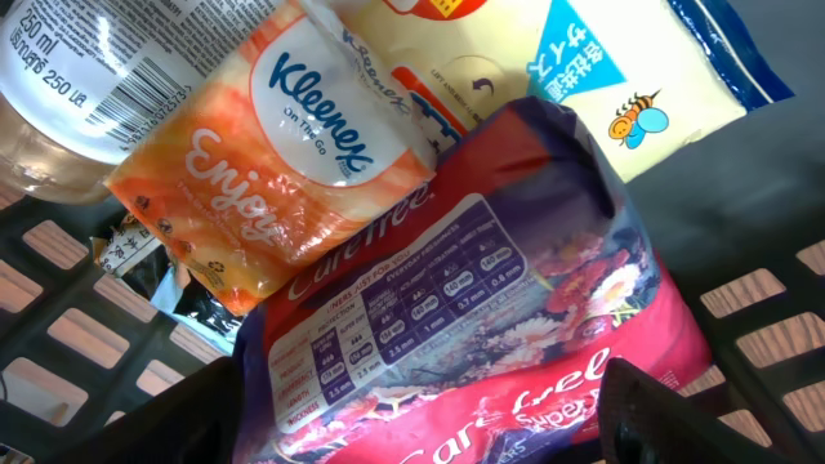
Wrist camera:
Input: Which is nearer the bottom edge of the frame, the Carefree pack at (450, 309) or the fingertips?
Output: the fingertips
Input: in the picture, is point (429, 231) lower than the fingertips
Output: no
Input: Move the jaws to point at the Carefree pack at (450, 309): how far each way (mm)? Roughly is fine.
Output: right 9, up 17
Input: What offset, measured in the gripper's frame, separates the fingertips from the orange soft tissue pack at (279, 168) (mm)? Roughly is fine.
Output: left 31, up 43, forward 25
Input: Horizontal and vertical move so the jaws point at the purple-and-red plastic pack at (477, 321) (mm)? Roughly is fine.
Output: right 14, up 16
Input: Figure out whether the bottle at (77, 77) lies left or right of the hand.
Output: left
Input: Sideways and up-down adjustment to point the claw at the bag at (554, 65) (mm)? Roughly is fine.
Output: right 40, up 63
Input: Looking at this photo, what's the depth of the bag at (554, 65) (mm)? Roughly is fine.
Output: 118
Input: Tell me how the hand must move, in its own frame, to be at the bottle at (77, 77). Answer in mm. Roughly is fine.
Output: left 87, up 61, forward 44
